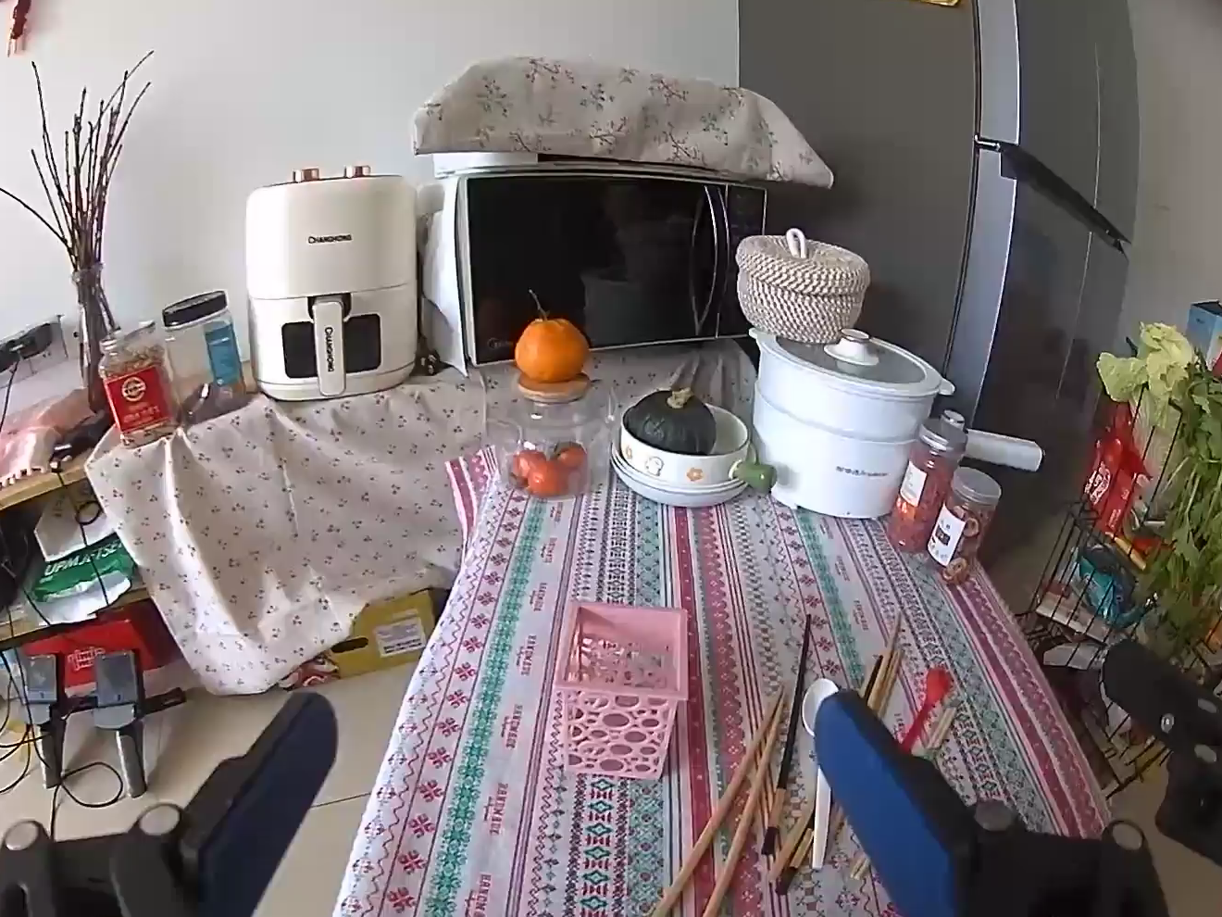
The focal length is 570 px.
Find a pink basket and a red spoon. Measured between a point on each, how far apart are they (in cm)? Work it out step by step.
Pink basket: pixel (621, 666), depth ≈ 39.3 cm
Red spoon: pixel (940, 683), depth ≈ 41.0 cm
Difference across the image ≈ 28.8 cm
Depth difference = 41.0 − 39.3 = 1.7 cm
Distance = √(difference across the image² + depth difference²) = √(28.8² + 1.7²) = 28.9 cm
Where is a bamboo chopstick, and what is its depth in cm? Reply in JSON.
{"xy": [662, 909], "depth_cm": 28.0}
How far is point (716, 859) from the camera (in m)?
0.311
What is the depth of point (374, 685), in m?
0.807
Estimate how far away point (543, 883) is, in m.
0.300
